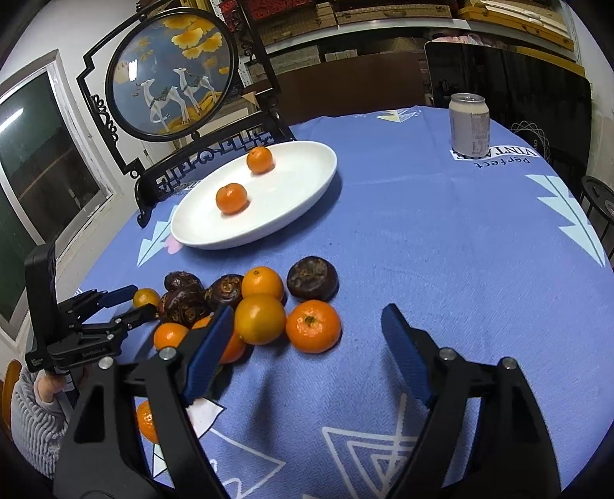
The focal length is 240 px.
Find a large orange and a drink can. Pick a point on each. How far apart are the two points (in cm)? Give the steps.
Large orange: pixel (314, 324), depth: about 14.7 cm
Drink can: pixel (470, 115), depth: about 22.7 cm
Difference across the image: about 31.3 cm
Depth difference = 22.7 - 14.7 = 8.0 cm
Total distance = sqrt(difference across the image^2 + depth difference^2) = sqrt(31.3^2 + 8.0^2) = 32.3 cm
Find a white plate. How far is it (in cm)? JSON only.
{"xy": [280, 194], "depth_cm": 31.9}
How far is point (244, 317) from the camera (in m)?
0.15
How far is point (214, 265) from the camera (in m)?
0.26
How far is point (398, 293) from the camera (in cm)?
17.1
